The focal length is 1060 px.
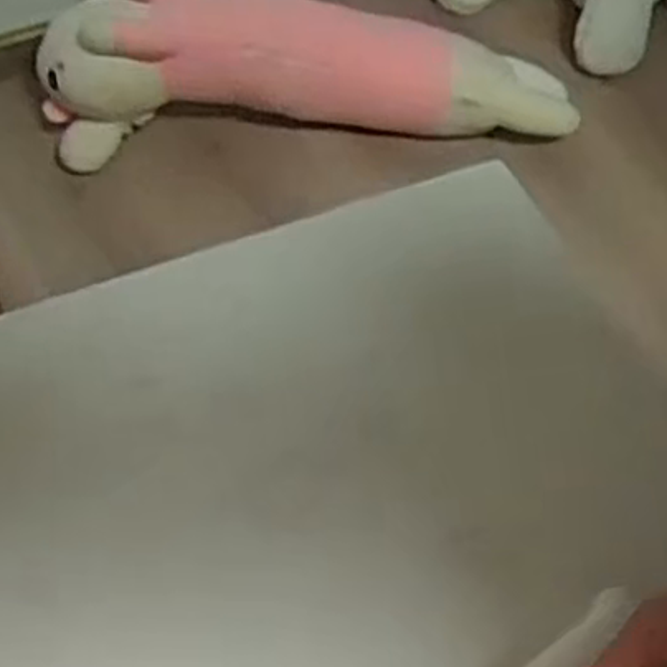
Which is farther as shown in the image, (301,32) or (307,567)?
(301,32)

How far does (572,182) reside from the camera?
143.1 centimetres

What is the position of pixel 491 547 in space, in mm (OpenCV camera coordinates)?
(94, 128, 628)

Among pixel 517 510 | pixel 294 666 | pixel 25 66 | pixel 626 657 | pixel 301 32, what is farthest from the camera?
pixel 25 66

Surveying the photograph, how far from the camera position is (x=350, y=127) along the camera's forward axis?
1.412 m

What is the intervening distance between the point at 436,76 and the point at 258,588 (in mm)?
928

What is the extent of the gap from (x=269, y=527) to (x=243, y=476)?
0.036 meters

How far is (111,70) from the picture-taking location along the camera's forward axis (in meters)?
1.251

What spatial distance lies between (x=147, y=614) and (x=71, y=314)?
0.689 feet

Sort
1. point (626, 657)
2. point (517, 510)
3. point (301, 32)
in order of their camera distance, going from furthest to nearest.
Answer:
point (301, 32), point (517, 510), point (626, 657)

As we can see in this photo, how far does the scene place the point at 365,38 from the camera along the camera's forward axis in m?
1.329

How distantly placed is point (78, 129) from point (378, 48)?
0.388 metres

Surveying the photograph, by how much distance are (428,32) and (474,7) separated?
29.1cm

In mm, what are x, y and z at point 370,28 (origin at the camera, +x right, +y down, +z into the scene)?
(46, -380, 1331)

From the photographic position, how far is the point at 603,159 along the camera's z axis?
1.460 metres

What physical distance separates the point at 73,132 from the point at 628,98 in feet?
2.556

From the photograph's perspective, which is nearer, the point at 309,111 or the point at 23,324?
the point at 23,324

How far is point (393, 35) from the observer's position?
1.338 m

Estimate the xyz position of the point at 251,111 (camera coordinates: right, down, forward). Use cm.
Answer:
(-10.6, -28.6, 136.9)

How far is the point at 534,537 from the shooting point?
2.067ft

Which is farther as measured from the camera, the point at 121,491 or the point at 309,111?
the point at 309,111

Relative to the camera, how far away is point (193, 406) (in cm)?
65.7

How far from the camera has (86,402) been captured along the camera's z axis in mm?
652
